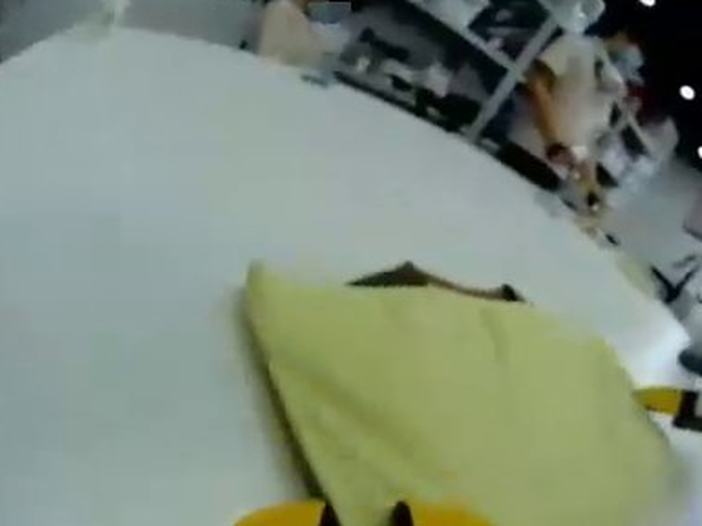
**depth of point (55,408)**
approx. 0.103 m

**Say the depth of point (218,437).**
approx. 0.127 m

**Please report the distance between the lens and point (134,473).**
approx. 0.100 m

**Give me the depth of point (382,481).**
approx. 0.127 m

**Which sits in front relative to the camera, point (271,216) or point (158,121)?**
point (271,216)

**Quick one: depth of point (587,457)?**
approx. 0.192 m

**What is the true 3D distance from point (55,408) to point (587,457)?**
approx. 0.286 m

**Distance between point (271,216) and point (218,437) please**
approx. 0.180 m

